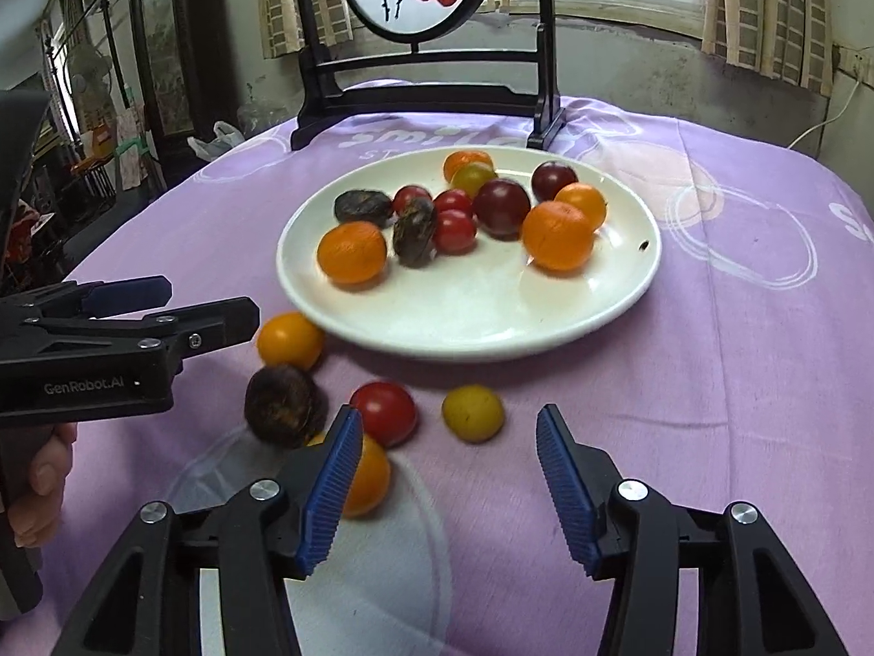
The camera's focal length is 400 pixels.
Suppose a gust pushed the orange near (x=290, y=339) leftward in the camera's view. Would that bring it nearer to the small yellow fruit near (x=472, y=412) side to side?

no

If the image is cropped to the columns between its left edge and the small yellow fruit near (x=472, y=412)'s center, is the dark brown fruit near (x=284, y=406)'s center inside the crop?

yes

